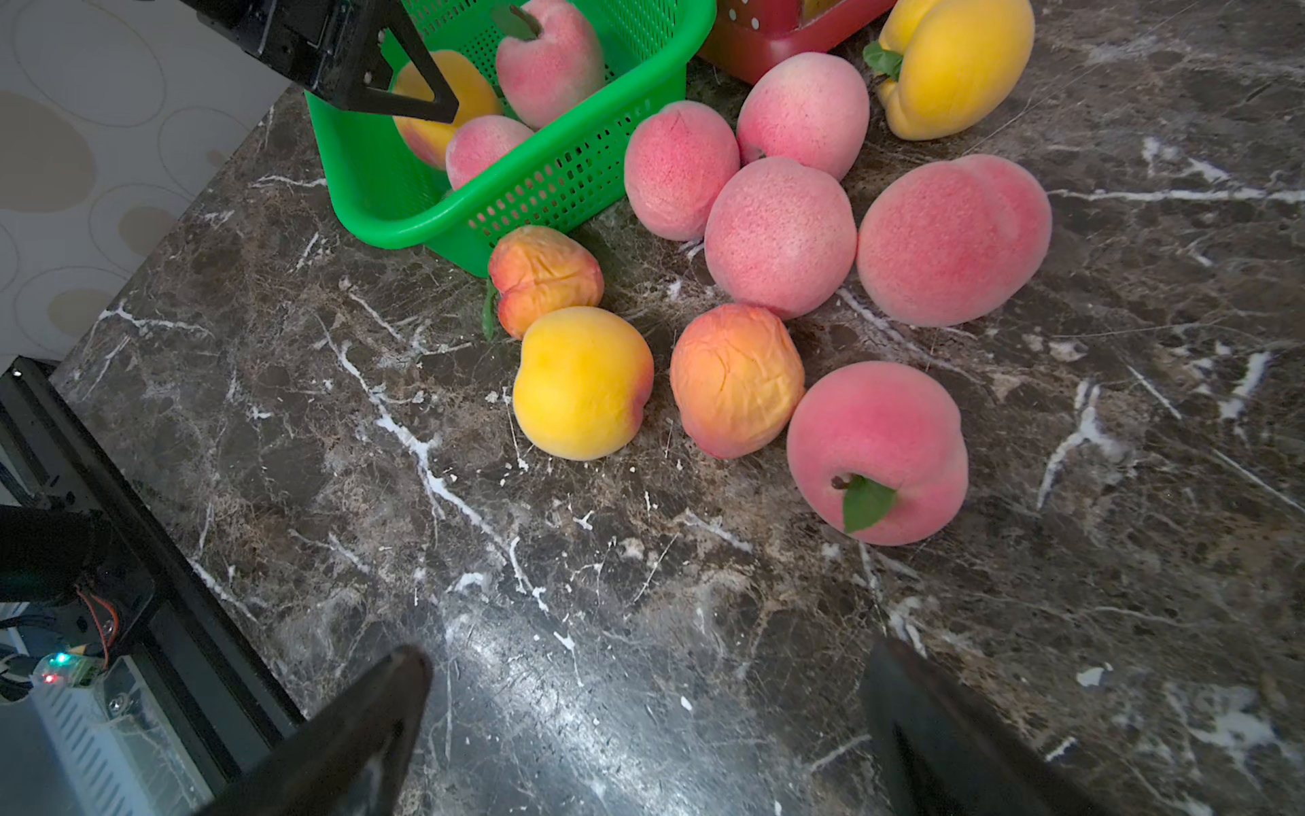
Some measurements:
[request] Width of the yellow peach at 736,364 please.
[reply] Approximately 6.2 cm
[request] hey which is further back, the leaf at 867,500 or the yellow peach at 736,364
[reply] The yellow peach
